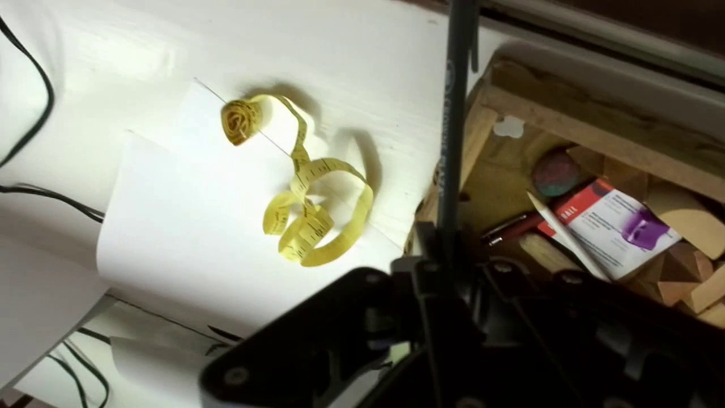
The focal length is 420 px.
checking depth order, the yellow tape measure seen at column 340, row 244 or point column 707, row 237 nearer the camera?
point column 707, row 237
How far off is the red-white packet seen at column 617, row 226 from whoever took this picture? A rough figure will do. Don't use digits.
thirty-three centimetres
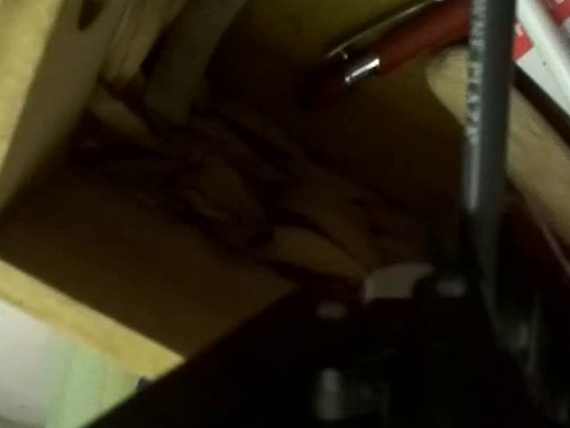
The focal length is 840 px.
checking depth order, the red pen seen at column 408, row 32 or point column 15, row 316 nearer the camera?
the red pen seen at column 408, row 32
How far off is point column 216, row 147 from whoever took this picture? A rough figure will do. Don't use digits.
twenty-four centimetres
